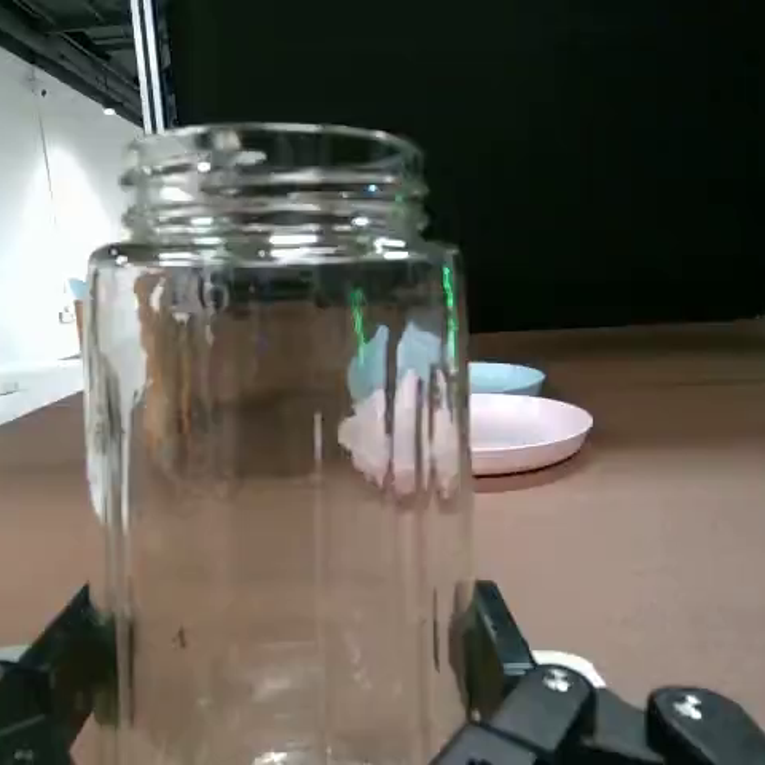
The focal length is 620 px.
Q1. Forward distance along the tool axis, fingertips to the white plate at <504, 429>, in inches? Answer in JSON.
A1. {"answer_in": 14.0}

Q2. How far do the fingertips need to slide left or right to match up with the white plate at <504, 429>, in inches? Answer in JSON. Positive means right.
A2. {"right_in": 5.8}

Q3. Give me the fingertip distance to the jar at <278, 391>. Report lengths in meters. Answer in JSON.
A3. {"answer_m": 0.070}

